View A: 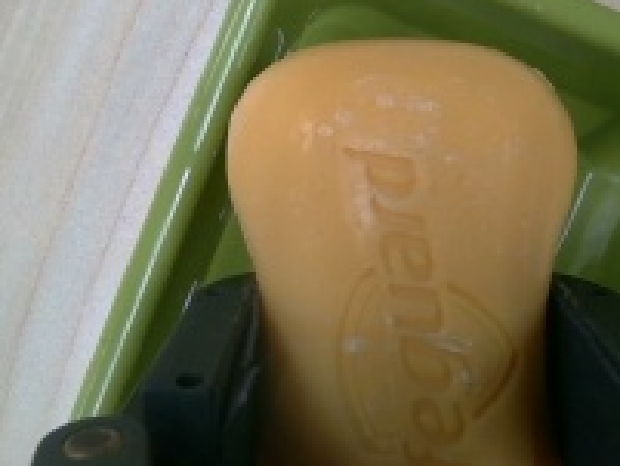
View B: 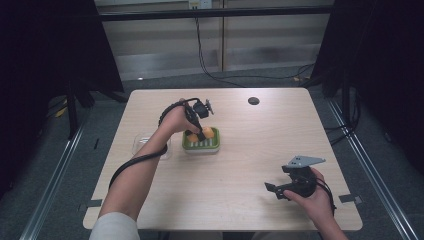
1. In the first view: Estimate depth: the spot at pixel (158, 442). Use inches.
Roughly 2.6 inches.
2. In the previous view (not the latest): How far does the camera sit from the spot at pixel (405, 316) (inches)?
Roughly 2.8 inches.
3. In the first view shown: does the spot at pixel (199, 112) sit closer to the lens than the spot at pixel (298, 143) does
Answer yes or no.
No.
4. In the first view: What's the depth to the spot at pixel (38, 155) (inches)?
Roughly 5.9 inches.
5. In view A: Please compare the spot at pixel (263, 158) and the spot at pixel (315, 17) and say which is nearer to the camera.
The spot at pixel (263, 158).
